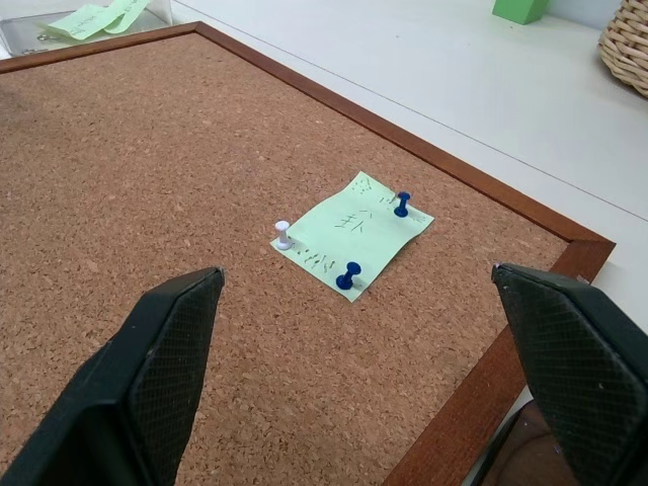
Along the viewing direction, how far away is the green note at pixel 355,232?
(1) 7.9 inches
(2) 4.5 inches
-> 1
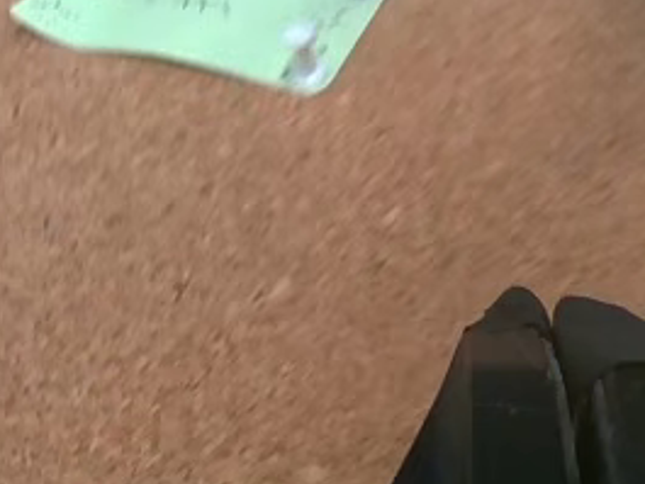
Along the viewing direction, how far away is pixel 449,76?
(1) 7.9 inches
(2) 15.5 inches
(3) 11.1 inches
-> 1
